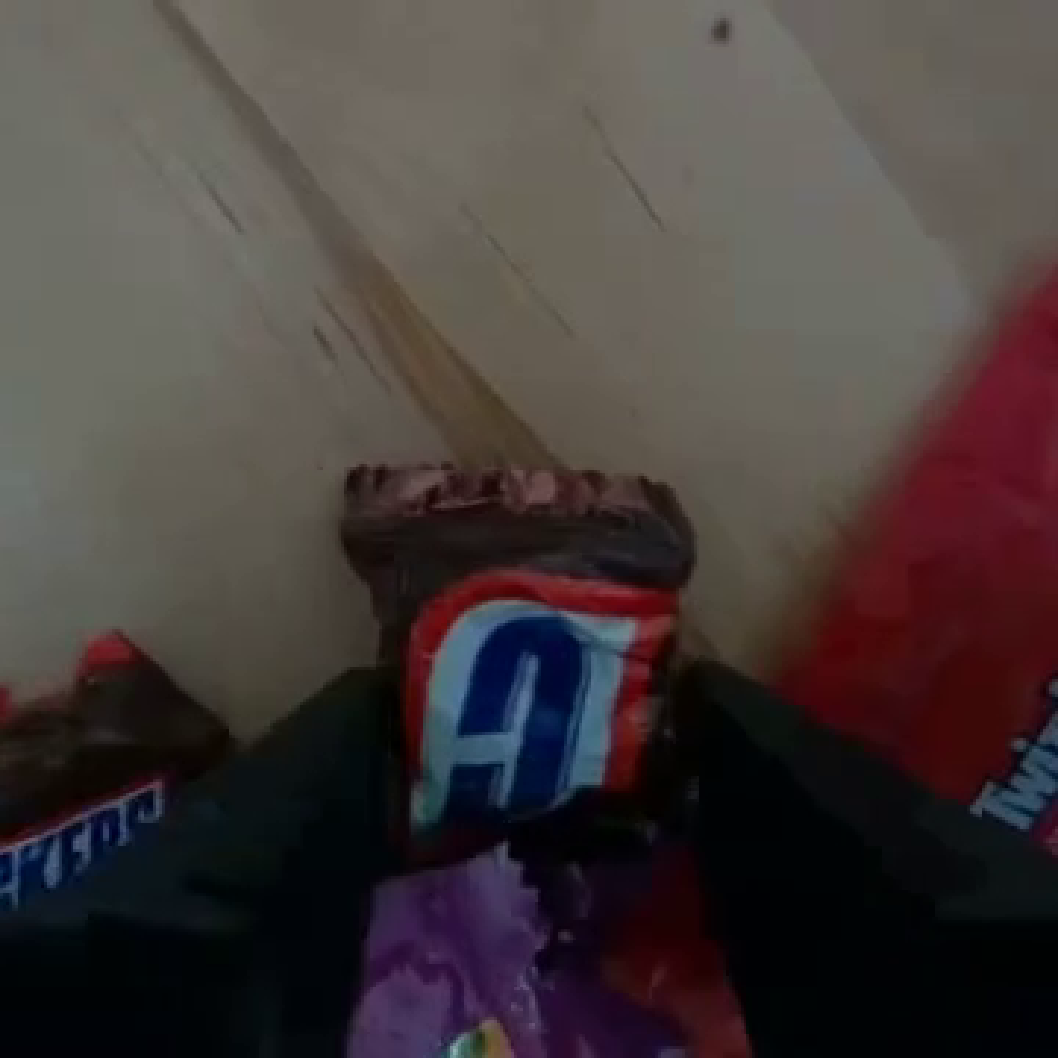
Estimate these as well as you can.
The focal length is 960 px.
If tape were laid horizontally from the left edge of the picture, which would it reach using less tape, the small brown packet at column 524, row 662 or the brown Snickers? The brown Snickers
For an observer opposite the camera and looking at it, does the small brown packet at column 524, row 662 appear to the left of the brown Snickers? Yes
